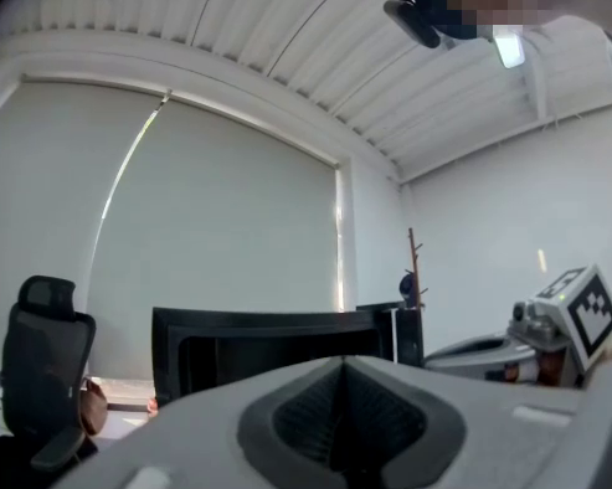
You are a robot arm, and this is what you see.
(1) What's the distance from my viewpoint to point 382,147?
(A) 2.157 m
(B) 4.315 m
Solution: A
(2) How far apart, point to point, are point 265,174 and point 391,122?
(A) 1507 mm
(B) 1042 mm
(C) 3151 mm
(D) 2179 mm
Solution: A
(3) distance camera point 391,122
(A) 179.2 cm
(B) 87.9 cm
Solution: A
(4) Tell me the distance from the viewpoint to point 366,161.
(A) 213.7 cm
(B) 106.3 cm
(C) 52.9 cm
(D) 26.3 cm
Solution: A
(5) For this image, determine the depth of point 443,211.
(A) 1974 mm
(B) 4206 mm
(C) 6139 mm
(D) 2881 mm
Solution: A
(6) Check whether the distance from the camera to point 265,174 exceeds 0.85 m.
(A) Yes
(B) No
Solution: A
